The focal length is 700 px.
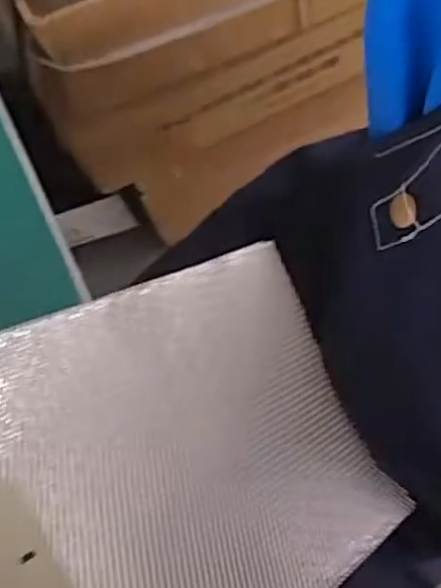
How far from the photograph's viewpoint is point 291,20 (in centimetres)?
74.3

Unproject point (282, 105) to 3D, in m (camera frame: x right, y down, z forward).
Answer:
(0.080, -0.238, 0.922)

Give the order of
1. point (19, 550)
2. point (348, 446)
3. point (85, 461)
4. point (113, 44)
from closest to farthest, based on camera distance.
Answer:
1. point (19, 550)
2. point (85, 461)
3. point (348, 446)
4. point (113, 44)

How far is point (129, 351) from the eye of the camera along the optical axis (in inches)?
18.67

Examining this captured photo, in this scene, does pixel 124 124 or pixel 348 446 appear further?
pixel 124 124

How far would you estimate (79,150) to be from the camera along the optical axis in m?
0.801

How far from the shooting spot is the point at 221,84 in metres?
0.810

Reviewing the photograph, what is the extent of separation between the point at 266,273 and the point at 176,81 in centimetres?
29.8

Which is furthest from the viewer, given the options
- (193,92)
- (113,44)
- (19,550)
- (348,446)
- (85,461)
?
(193,92)

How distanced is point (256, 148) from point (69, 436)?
0.641 meters

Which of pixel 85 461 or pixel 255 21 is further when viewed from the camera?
pixel 255 21

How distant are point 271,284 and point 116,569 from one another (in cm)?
25.1

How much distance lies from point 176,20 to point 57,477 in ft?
1.433

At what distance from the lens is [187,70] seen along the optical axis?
74.8 cm

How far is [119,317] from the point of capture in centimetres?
47.8

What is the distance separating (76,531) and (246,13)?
20.16 inches

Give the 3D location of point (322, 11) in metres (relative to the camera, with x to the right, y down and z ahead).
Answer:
(0.107, -0.289, 0.751)

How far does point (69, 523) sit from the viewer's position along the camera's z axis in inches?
15.56

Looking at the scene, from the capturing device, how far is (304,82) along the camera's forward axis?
2.922 feet

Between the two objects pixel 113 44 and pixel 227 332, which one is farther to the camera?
pixel 113 44

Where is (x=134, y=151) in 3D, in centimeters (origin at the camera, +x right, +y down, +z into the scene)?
(-10.1, -16.7, 86.3)

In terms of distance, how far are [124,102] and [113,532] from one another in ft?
1.585

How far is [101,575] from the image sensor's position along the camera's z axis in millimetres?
388
